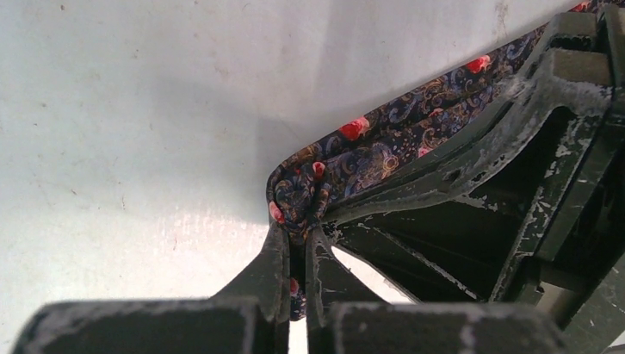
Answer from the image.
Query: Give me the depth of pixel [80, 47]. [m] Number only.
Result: 0.144
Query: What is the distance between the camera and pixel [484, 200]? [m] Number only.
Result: 0.101
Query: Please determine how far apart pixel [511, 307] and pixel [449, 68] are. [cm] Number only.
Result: 20.6
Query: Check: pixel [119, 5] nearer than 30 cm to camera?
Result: Yes
